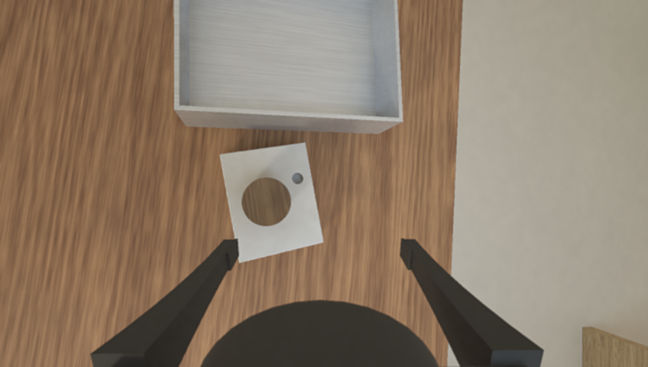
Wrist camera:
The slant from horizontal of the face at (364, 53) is 0 degrees.
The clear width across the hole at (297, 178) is 1 cm.
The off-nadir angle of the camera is 17 degrees.
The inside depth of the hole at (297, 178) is 1 cm.
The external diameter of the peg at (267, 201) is 3 cm.
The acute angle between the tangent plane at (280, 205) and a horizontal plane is 0 degrees.
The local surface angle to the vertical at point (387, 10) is 0 degrees.
